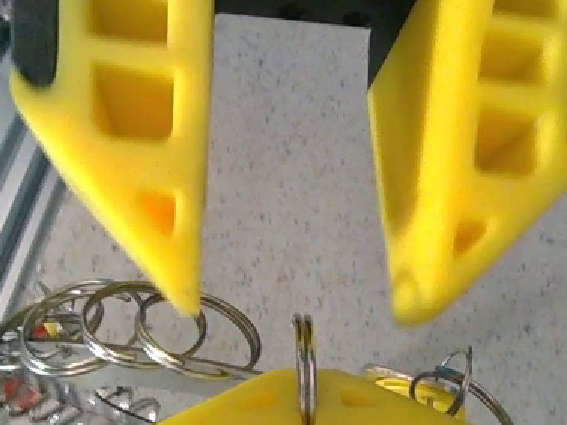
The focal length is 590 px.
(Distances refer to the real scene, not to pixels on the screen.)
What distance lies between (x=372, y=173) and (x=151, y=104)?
29.9 centimetres

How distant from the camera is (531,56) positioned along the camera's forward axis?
85mm

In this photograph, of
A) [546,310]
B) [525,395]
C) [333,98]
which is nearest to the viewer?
[525,395]

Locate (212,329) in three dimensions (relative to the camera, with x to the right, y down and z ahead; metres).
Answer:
(-0.037, 0.062, 0.317)

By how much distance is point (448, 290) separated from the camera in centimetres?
8.5

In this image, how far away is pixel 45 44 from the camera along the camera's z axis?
78 millimetres

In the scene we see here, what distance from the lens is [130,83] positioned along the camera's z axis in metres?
0.081

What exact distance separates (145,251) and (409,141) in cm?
4.6

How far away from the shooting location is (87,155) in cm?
7.9

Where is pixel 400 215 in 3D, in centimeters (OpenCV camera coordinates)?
(2.0, 0.0, 9.8)

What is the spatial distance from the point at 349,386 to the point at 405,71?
55 mm

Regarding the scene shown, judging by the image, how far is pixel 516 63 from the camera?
8.7 centimetres

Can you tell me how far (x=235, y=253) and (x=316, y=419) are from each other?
0.263m

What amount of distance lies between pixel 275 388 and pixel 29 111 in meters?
0.051

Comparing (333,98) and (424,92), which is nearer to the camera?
(424,92)

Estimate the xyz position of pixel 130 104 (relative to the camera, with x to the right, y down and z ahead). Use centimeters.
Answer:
(-2.2, -1.5, 8.4)

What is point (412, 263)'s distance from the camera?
9.0 cm

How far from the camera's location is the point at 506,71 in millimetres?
88

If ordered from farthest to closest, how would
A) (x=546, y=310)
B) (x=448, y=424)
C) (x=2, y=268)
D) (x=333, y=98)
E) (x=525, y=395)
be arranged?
(x=333, y=98), (x=546, y=310), (x=525, y=395), (x=2, y=268), (x=448, y=424)

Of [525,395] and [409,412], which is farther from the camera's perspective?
[525,395]

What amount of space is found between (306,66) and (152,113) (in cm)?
32.4

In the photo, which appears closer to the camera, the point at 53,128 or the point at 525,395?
the point at 53,128

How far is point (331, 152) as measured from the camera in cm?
37.3
